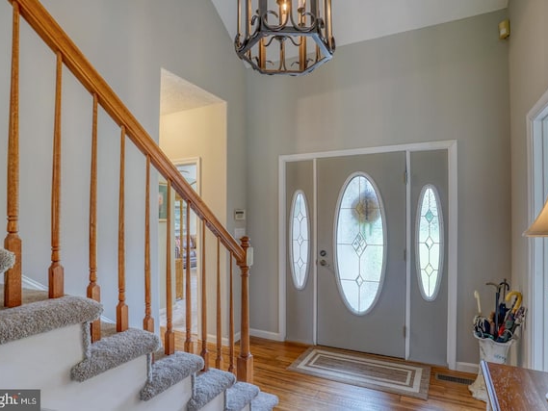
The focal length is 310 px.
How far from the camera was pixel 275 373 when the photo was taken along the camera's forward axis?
2739mm

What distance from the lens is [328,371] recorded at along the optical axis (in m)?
2.75

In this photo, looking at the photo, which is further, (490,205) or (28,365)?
(490,205)

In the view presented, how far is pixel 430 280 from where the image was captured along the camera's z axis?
2857 millimetres

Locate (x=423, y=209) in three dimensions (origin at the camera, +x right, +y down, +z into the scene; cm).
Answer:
(139, 4, 289)

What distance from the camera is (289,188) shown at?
3454 millimetres

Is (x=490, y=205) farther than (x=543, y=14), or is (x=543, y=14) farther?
(x=490, y=205)

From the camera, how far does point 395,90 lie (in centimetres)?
298

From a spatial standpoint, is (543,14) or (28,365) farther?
(543,14)

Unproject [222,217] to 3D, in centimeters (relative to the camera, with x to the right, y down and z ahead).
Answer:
(-54, 12, 337)

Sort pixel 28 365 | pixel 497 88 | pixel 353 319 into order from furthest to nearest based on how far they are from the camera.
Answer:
pixel 353 319 > pixel 497 88 > pixel 28 365

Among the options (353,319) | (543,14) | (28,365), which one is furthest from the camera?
(353,319)

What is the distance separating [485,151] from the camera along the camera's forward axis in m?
2.65

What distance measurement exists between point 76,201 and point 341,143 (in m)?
2.36

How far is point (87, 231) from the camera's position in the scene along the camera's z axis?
2075 mm

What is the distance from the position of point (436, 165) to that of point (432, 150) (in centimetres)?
14

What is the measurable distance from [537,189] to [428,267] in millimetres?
1124

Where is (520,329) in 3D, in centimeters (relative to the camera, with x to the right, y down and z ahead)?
(187, 94, 233)

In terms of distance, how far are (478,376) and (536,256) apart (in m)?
1.06

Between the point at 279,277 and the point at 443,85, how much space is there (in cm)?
249

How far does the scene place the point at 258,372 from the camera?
278cm

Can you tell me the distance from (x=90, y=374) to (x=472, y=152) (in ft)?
9.97

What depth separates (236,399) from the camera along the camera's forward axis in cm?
177
